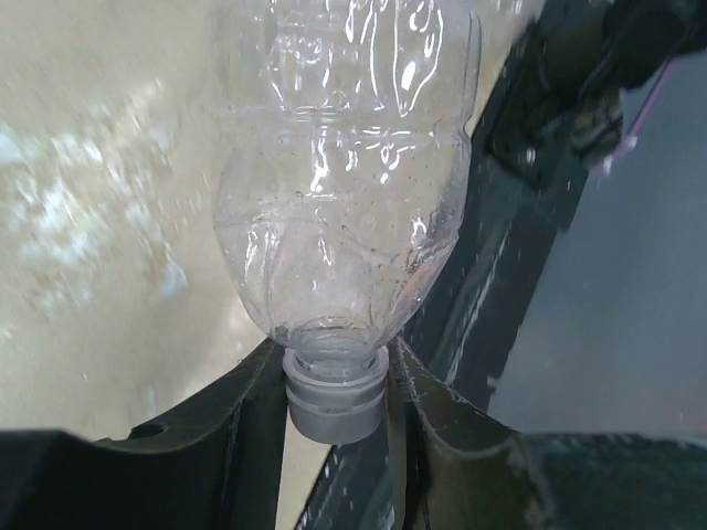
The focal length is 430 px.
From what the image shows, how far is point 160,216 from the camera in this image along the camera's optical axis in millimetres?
239

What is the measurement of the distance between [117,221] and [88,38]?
0.095 metres

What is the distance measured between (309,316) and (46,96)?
0.671 feet

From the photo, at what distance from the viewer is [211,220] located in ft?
0.827

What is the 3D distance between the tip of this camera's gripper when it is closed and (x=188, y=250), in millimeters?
138

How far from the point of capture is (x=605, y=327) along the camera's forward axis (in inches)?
16.00

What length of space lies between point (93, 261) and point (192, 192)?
0.208 feet

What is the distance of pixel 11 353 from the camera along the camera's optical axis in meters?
0.211

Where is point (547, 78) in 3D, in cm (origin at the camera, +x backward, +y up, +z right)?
(-34.6, 15.4, 15.1)

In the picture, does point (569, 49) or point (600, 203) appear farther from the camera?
point (600, 203)

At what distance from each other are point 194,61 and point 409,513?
0.839ft

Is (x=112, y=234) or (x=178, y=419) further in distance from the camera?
(x=112, y=234)

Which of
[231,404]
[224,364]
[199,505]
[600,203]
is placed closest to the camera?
[199,505]

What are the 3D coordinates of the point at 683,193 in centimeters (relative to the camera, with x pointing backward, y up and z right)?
(-45.5, 8.0, 34.5)

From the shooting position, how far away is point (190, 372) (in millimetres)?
249

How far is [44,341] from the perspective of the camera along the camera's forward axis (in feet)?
0.712

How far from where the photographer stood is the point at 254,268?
0.359ft

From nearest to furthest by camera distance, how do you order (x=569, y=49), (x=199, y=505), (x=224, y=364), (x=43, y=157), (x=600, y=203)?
(x=199, y=505), (x=43, y=157), (x=224, y=364), (x=569, y=49), (x=600, y=203)

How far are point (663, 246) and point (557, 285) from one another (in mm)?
163

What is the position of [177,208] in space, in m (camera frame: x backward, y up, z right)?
(-0.243, 0.034, -0.104)

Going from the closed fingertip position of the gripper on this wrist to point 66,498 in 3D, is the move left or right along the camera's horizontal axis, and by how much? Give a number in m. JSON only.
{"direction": "left", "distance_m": 0.019}

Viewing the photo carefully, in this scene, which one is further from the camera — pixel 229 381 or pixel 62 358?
pixel 62 358

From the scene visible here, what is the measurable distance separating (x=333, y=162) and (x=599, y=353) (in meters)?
0.398

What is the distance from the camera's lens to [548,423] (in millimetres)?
376

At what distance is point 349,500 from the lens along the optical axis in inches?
11.59

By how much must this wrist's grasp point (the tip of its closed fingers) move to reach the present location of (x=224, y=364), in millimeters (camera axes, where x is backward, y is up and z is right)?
(-110, -33, -73)

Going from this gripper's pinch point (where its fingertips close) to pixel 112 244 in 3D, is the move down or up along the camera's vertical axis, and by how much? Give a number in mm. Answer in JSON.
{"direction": "up", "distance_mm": 37}
